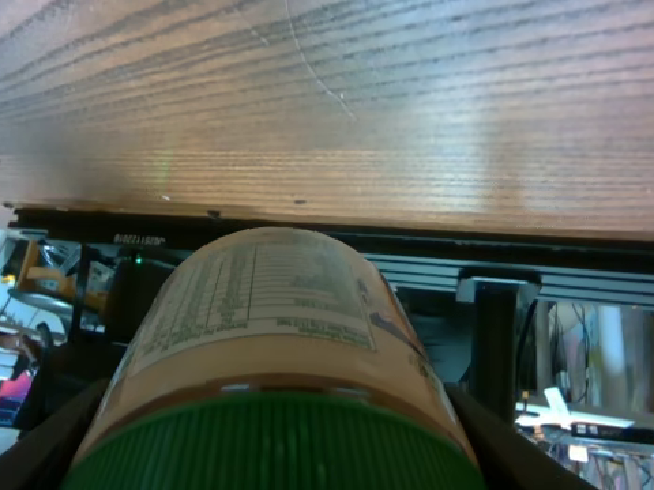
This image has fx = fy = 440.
From the viewpoint of this photo, pixel (375, 94) is 17.6 cm away.
The depth of pixel (636, 429) is 130.5 cm.
In the real scene, pixel (338, 150) and pixel (375, 94) are separated by 4.4 cm, point to point.
